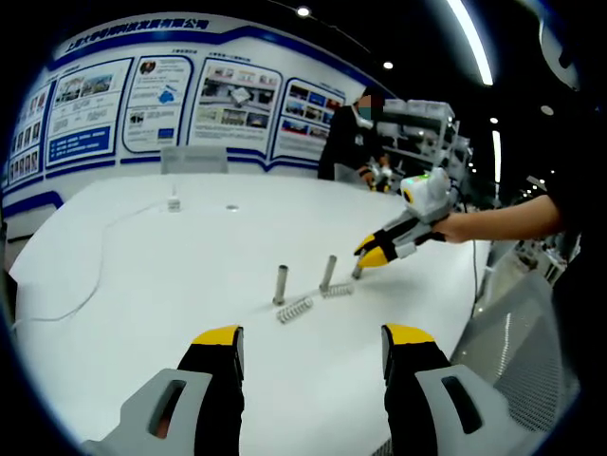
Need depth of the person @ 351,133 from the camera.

Roughly 1402 millimetres.

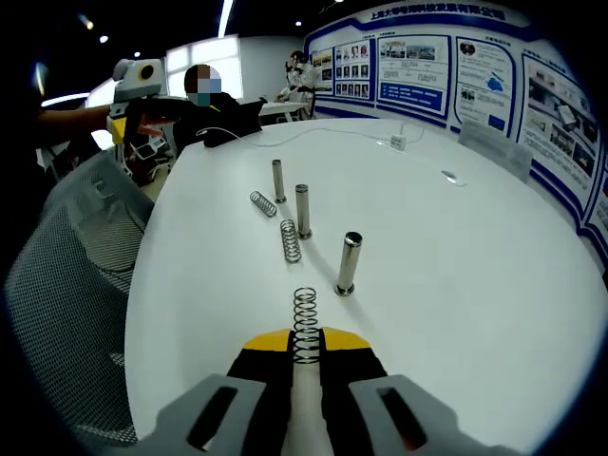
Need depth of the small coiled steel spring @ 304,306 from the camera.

Roughly 152 millimetres.

